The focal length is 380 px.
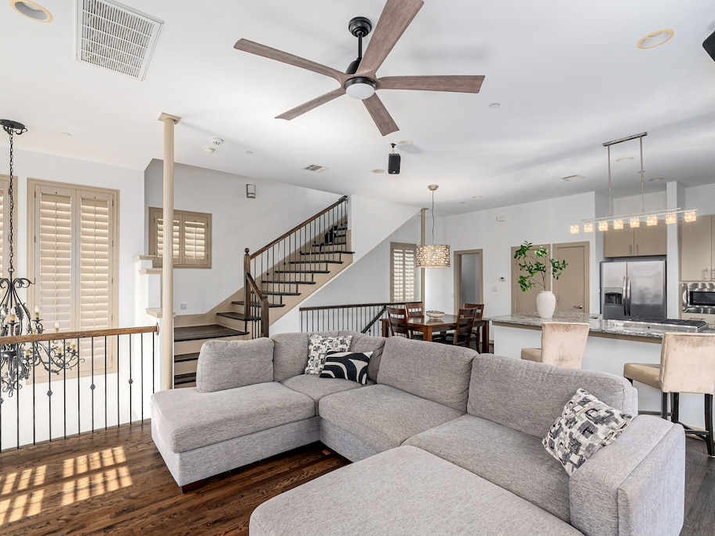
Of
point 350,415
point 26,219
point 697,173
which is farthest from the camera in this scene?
point 697,173

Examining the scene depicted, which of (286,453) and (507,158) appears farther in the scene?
(507,158)

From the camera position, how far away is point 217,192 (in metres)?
6.55

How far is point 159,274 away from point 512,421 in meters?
4.06

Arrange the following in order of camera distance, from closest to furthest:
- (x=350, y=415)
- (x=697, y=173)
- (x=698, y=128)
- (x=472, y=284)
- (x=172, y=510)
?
1. (x=172, y=510)
2. (x=350, y=415)
3. (x=698, y=128)
4. (x=697, y=173)
5. (x=472, y=284)

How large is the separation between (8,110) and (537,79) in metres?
4.42

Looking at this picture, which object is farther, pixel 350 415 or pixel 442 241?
pixel 442 241

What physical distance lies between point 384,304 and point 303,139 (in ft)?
15.6

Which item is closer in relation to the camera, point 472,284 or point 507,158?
point 507,158

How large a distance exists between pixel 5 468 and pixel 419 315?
525 centimetres

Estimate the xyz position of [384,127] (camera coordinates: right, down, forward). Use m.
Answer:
(0.21, -1.06, 2.88)

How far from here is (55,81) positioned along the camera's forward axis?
2871mm

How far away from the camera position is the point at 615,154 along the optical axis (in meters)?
4.56

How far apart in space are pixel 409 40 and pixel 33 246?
4.73 meters

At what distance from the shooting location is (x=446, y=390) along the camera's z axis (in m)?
2.91

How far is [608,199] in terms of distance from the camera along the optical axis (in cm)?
690

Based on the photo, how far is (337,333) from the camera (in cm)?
406

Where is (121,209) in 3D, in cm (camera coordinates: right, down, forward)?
(-309, -77, 501)

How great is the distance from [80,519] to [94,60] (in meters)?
2.90

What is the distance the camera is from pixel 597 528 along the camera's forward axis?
1.56 meters

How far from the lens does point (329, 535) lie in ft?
4.87

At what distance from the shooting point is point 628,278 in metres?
6.33

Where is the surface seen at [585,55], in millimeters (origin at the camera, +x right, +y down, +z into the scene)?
(1484, -1387, 2500)
